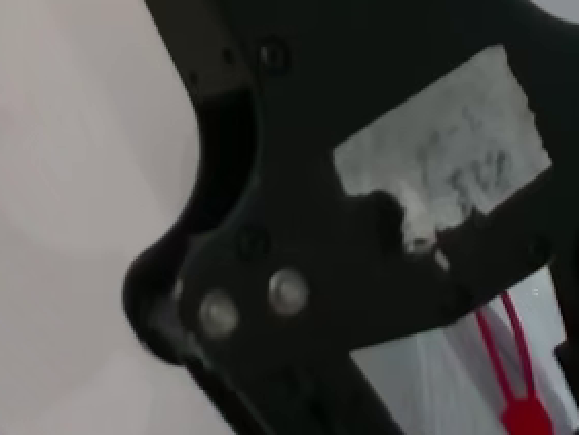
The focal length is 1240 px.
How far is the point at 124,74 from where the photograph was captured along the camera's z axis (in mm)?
419

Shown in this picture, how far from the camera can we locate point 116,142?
0.394m

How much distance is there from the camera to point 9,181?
1.201 feet

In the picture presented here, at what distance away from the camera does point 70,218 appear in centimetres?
36.6

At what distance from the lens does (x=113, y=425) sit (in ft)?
1.068

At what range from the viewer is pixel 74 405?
324mm

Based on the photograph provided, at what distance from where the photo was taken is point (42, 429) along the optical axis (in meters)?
0.314

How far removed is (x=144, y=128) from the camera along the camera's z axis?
40.4cm

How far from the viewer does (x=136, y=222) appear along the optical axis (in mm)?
376

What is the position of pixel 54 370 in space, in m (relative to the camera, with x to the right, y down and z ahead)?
(-0.062, 0.040, 0.329)
